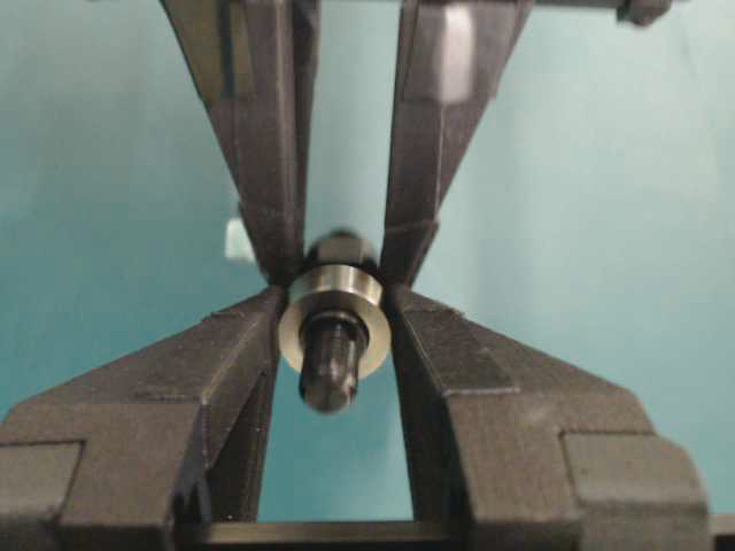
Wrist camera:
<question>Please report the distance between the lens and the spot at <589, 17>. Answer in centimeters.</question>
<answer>29.0 centimeters</answer>
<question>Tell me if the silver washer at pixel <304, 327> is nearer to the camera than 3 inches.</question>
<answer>no</answer>
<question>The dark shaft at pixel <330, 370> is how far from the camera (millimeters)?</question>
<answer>138 millimeters</answer>
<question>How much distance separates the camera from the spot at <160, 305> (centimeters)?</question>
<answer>21.8 centimeters</answer>
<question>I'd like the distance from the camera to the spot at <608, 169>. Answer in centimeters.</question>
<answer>25.9 centimeters</answer>
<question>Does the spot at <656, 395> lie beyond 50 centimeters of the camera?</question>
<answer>no</answer>
